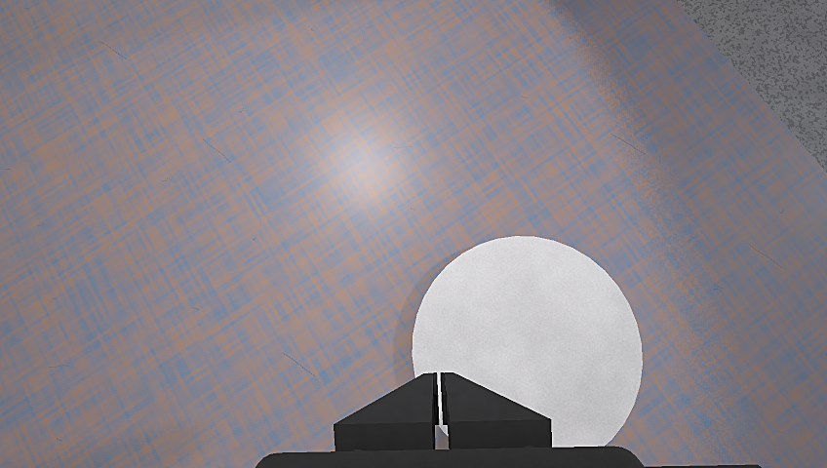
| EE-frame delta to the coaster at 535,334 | Right 4.4 cm, up 0.3 cm, forward 4.5 cm |
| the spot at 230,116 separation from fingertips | 16.4 cm |
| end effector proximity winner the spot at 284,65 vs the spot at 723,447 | The spot at 723,447 |
